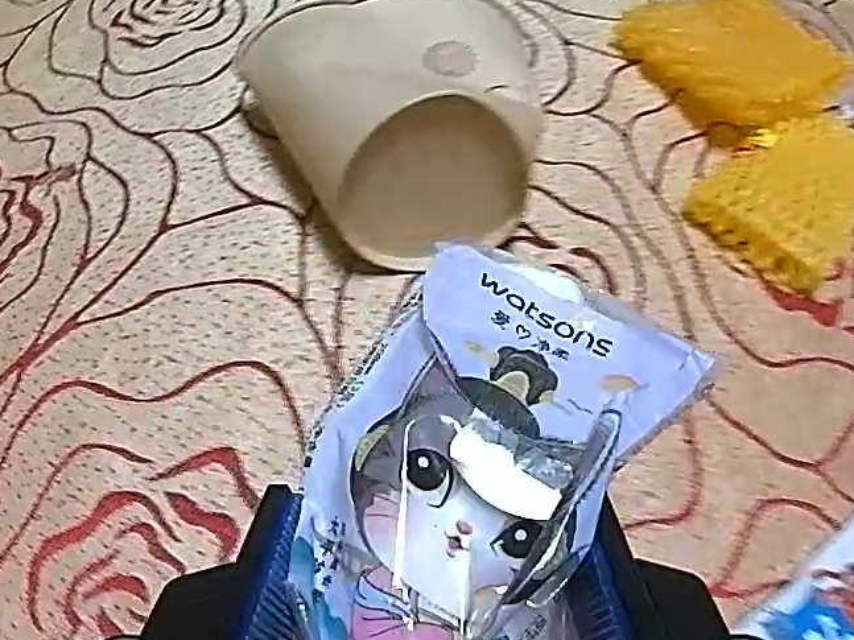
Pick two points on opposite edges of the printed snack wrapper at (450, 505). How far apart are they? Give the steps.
Real span ~ 4.1 cm
Edges: (306, 456), (585, 551)
Span in pixels = sqrt((585 - 306)**2 + (551 - 456)**2) = 295 px
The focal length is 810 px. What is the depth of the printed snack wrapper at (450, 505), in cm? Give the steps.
Depth = focal length * real span / span in pixels = 810 * 4.1 / 295 = 11.3 cm
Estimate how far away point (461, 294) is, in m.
0.126
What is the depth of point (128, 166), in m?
0.245
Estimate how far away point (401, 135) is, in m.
0.191
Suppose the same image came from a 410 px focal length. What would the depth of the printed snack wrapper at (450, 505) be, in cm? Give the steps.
Depth = focal length * real span / span in pixels = 410 * 4.1 / 295 = 5.7 cm
